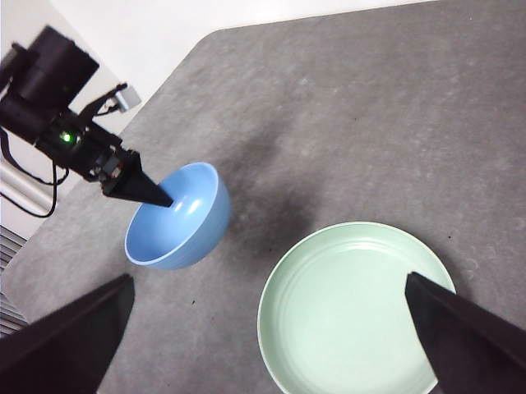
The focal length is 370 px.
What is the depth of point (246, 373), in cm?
39.8
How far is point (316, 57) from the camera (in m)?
0.693
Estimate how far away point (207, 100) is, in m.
0.777
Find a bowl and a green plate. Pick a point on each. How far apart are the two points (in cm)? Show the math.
Bowl: at (167, 238), depth: about 46.1 cm
Green plate: at (337, 332), depth: about 37.8 cm
Offset in the image plane: about 21.5 cm
Depth offset = 46.1 - 37.8 = 8.3 cm
Distance = sqrt(offset in the image plane^2 + depth offset^2) = sqrt(21.5^2 + 8.3^2) = 23.0 cm
